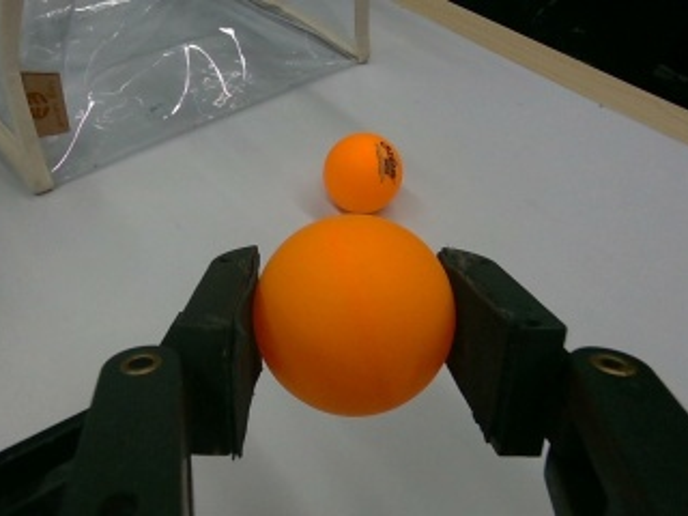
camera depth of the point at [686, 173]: 0.298 meters
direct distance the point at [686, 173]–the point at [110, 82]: 0.375 meters
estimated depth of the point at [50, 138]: 0.263 meters
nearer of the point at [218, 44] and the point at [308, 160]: The point at [308, 160]
